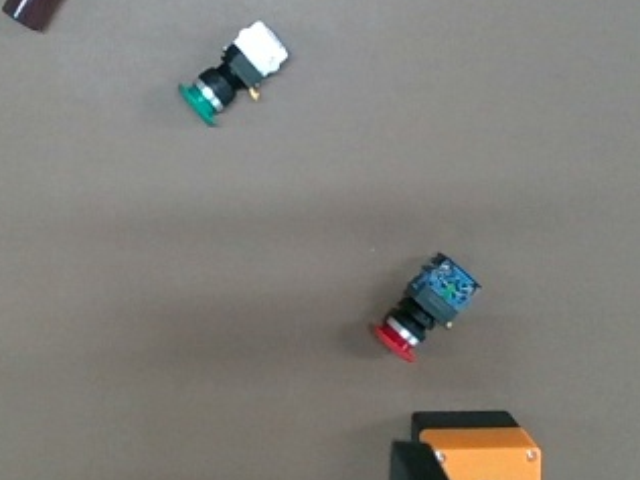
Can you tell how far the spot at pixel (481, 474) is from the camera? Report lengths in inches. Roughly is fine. 23 inches.
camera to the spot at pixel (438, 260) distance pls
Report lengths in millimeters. 599 millimeters.
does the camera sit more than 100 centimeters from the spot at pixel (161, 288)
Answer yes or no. No.
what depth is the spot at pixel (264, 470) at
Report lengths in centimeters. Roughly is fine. 63 centimeters.
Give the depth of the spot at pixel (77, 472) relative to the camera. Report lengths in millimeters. 617 millimeters.
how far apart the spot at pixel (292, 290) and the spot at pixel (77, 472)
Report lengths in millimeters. 225 millimeters.
